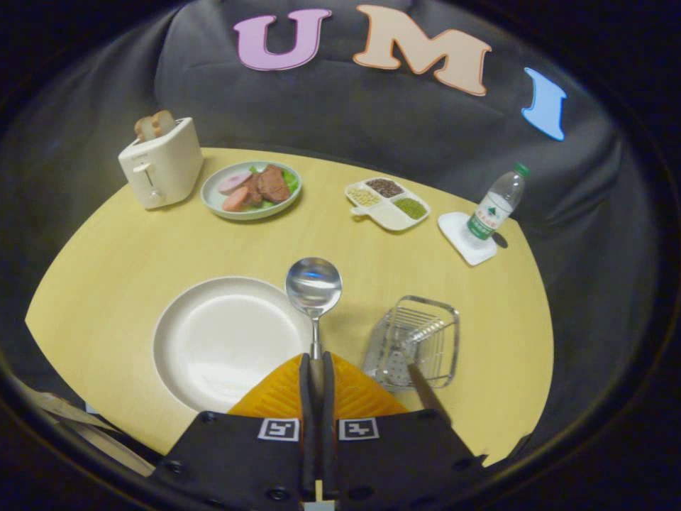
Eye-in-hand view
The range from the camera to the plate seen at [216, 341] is 250 mm.
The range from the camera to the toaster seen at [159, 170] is 320 mm.
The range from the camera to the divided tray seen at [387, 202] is 496 mm.
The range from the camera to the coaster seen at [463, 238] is 469 mm.
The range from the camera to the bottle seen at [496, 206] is 362 mm.
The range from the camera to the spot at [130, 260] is 300 mm.
